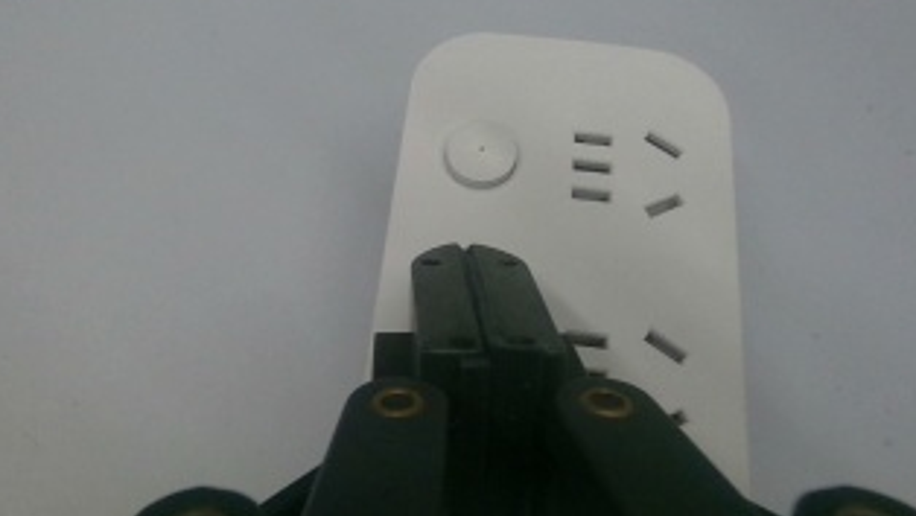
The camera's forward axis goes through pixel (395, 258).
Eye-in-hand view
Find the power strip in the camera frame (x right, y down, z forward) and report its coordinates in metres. [0.034, -0.019, 0.125]
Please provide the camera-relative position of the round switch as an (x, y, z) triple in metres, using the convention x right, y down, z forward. [0.017, -0.022, 0.125]
